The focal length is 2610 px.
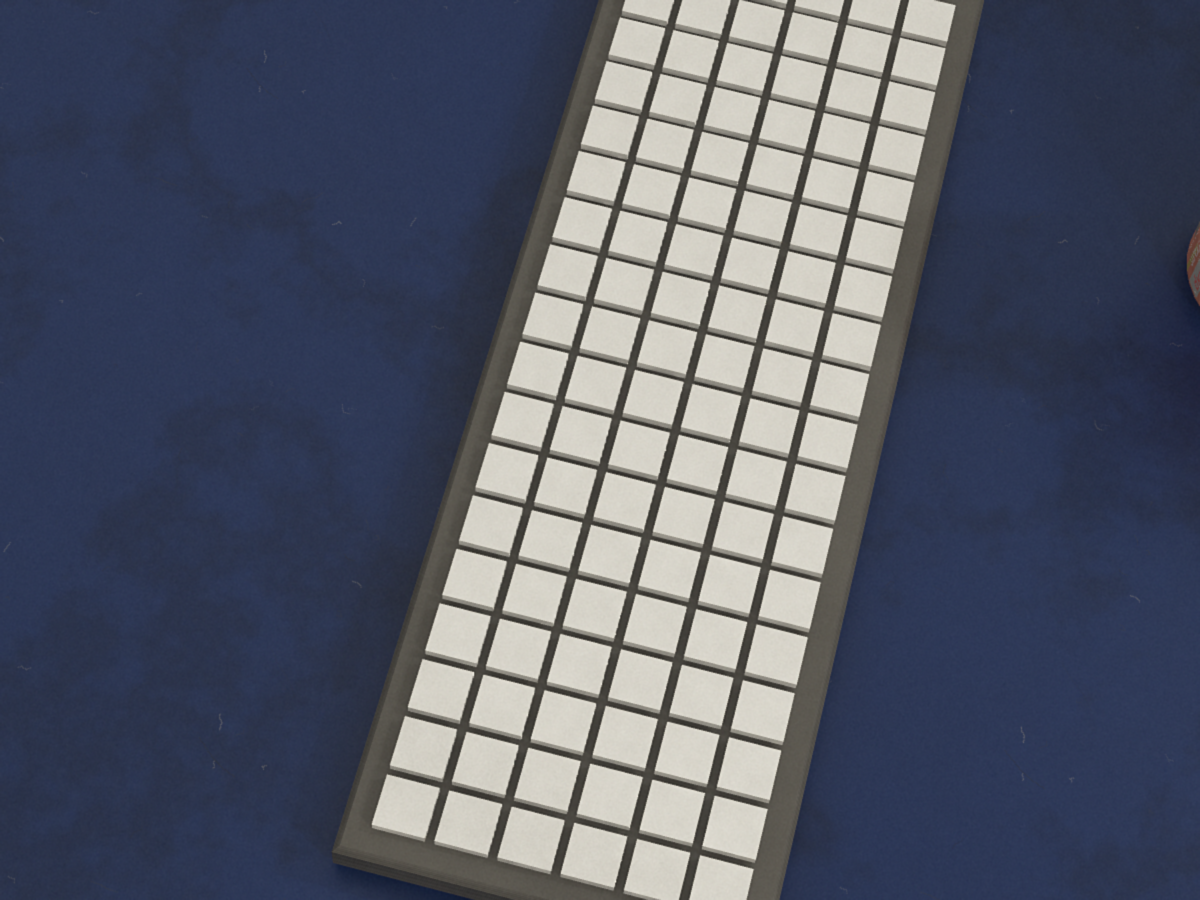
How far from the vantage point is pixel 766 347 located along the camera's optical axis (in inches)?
33.30

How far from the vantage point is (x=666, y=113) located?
882mm

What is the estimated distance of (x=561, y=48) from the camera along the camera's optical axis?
2.994 ft

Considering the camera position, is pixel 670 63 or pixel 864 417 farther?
pixel 670 63

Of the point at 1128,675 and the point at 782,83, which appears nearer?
the point at 1128,675

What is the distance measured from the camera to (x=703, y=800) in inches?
30.49

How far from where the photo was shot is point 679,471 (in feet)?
2.692

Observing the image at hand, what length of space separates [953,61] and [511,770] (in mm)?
302

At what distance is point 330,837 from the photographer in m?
0.778

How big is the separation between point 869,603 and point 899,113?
176mm

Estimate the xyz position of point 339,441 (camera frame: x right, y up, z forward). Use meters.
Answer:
(-0.084, 0.003, 0.838)

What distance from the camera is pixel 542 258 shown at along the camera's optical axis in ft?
2.811

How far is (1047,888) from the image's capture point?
782mm

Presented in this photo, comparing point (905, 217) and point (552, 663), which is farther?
point (905, 217)

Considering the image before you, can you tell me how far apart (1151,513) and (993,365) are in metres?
0.071

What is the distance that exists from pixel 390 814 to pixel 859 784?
0.470ft

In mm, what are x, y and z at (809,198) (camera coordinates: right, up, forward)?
(70, 84, 869)
